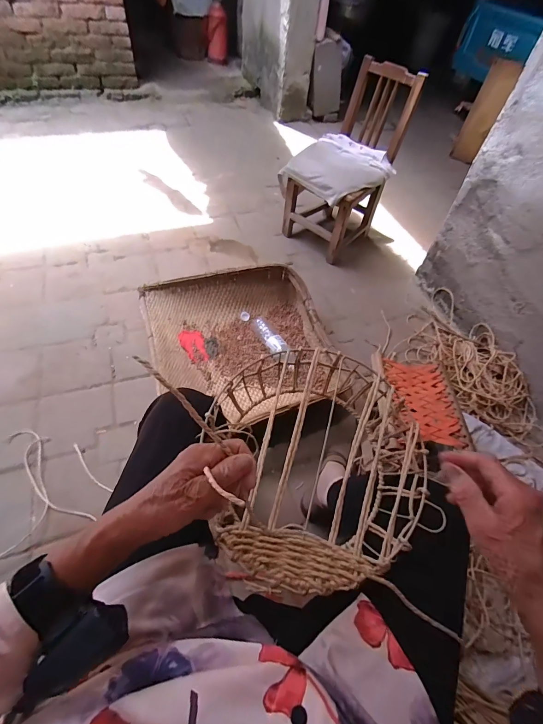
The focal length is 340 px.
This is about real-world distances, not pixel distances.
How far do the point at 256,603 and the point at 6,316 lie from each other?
1247 millimetres

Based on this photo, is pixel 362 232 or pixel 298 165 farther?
pixel 362 232

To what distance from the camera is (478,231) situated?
1202 millimetres

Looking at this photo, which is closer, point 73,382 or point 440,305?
point 73,382

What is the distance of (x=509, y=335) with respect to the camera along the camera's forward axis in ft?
3.890

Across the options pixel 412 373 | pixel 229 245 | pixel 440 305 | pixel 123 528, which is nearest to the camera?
pixel 123 528

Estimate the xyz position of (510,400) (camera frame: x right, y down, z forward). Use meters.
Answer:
(0.801, 0.130, 1.155)

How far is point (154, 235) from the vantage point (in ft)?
5.159

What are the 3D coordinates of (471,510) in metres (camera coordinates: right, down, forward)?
(0.174, 0.129, 0.300)

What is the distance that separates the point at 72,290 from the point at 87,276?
102 millimetres

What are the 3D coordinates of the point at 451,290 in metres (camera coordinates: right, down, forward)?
(0.723, -0.286, 1.386)

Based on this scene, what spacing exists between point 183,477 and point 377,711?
302 millimetres

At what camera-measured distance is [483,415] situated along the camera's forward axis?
3.769ft

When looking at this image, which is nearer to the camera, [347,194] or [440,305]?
[347,194]

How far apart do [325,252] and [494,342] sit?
780 mm

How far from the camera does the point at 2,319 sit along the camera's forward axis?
3.900 feet

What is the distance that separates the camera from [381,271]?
5.094ft

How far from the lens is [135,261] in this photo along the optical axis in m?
1.463

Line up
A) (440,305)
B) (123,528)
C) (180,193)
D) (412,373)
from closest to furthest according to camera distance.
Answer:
(123,528), (412,373), (440,305), (180,193)

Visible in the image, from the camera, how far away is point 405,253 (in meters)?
1.756

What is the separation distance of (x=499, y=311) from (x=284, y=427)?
33.37 inches

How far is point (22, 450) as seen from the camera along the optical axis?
0.907 m

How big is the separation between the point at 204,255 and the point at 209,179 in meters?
0.666
